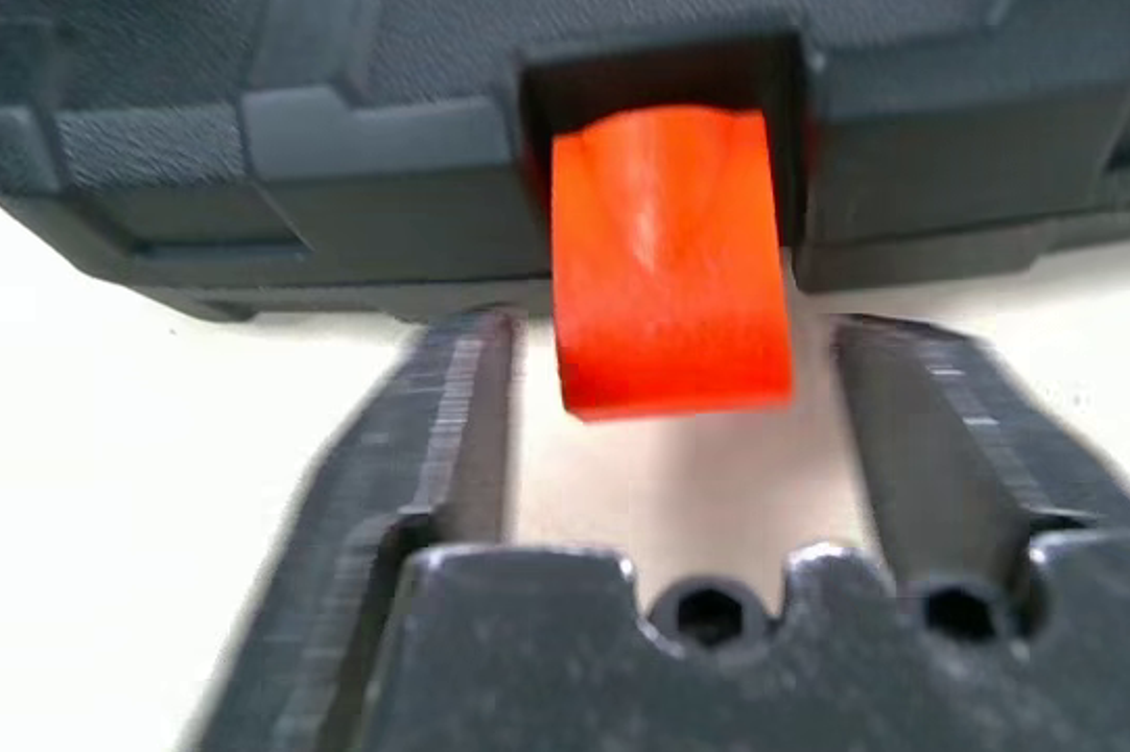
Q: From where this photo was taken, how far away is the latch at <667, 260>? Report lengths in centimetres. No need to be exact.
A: 10 centimetres
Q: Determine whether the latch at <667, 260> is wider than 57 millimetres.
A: nope
